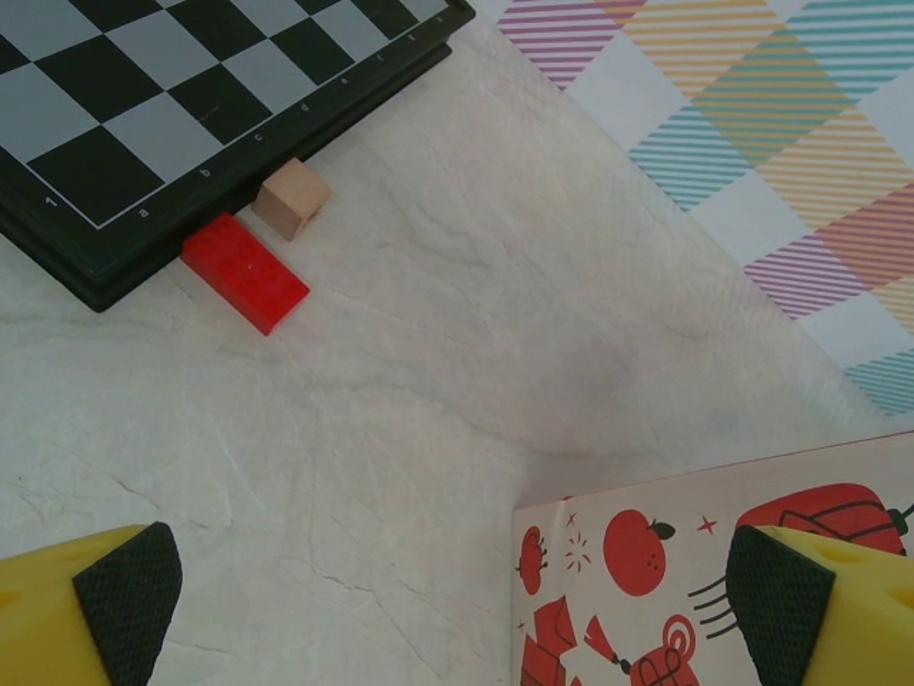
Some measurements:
[request] Pulling the wooden cube at pixel (293, 193) toward the side edge of the photo it's closest to: left or right?
[reply] left
[request] In an upside-down mirrored copy of this picture, flipped only top to bottom, which half holds the part of the chessboard at pixel (150, 113): left or right?
[reply] left
